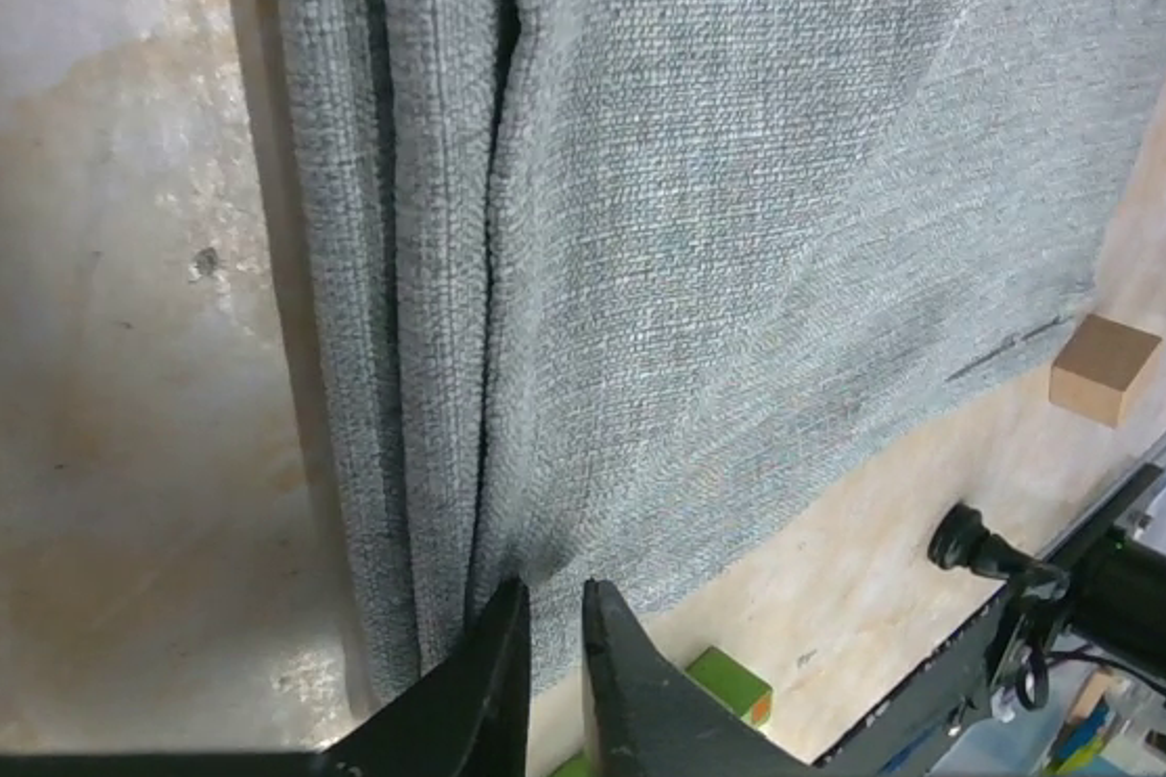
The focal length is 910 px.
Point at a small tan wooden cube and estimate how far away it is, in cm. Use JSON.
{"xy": [1104, 365], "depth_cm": 31.0}
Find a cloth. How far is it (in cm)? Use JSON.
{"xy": [752, 212], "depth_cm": 13.6}
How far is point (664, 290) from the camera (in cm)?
13.2
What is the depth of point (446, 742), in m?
0.085
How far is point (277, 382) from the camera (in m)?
0.103
